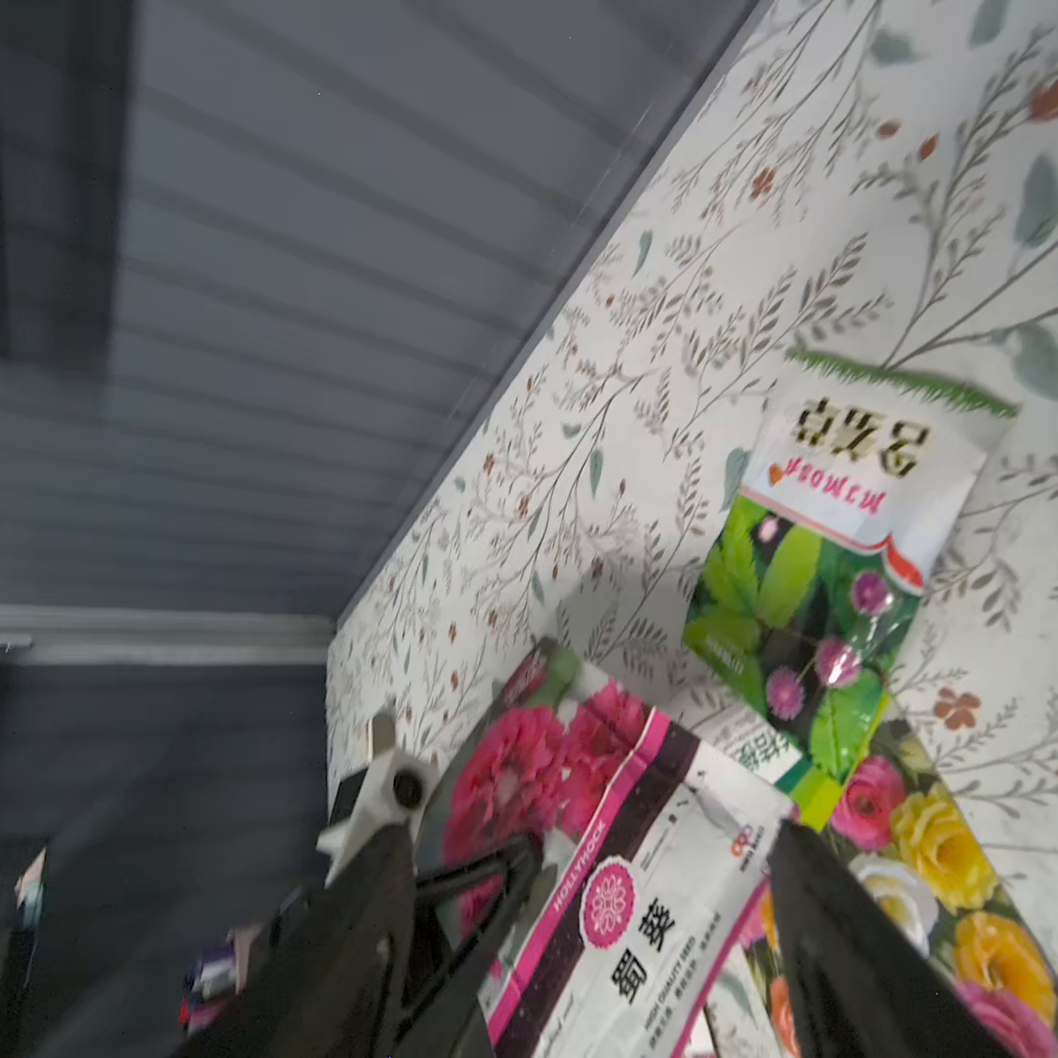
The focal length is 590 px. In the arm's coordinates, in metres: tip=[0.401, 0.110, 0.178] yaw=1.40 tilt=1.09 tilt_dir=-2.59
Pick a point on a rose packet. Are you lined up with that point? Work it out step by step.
Rose packet: at (963, 869)
Spot straight below the gripper: (1007, 776)
Offset right in the picture ≈ -0.018 m
Offset up in the picture ≈ -0.030 m
Picture right, in the arm's axes = (cos(yaw), sin(yaw)) = (cos(1.40), sin(1.40)) = (0.170, 0.985)
Picture up, in the arm's axes = (-sin(yaw), cos(yaw)) = (-0.985, 0.170)
Move = offset right × picture right + offset up × picture up = -0.018 × (0.170, 0.985) + (-0.030) × (-0.985, 0.170) = (0.026, -0.023) m
New position = tip + move = (0.401, 0.110) + (0.026, -0.023) = (0.427, 0.087) m
Length of the move = √(0.026² + (-0.023)²) = 0.035 m
Lined up (within 0.02 m)? 0.035 ≥ 0.02, so no
